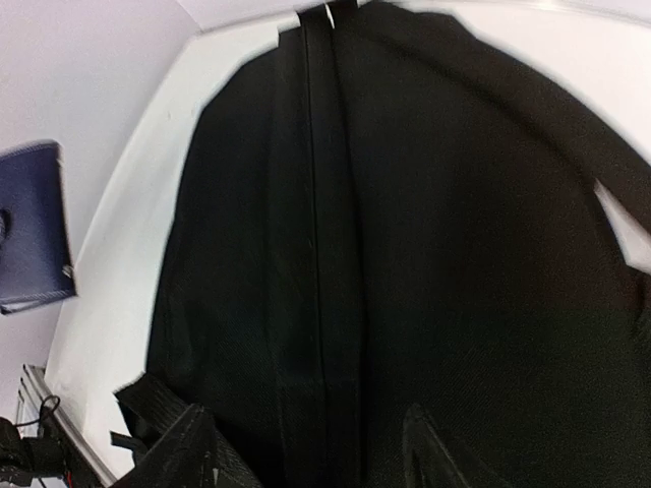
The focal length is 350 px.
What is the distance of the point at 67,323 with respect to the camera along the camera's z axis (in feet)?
1.529

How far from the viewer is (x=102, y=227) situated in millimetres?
493

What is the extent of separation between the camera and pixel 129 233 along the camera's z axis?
0.449 m

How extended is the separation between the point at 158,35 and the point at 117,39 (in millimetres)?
92

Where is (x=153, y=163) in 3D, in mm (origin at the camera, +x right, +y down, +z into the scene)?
(-248, -123, 479)

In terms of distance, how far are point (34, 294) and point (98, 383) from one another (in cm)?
29.8

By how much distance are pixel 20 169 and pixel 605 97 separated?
483 mm

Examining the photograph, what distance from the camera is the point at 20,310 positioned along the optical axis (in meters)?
0.171

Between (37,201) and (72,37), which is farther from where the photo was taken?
(72,37)

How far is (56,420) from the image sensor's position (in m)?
0.391

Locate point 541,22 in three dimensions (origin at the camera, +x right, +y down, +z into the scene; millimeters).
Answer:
(252, -250, 284)

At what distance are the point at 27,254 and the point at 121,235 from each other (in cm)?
30.7

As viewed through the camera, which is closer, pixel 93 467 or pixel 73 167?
pixel 93 467

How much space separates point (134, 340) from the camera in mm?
380

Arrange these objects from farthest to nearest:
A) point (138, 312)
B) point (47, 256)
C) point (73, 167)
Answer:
point (73, 167) → point (138, 312) → point (47, 256)

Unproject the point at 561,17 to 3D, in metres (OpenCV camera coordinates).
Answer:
(0.280, -0.261, 0.275)

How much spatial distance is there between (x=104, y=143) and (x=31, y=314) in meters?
0.329

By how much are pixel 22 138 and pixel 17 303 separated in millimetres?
406

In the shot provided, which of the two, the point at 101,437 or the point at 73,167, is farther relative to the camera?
the point at 73,167

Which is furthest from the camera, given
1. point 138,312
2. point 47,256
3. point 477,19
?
point 138,312

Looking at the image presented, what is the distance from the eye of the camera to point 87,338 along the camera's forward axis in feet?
1.400

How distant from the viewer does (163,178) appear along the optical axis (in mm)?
453

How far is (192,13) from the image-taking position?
1.915 feet
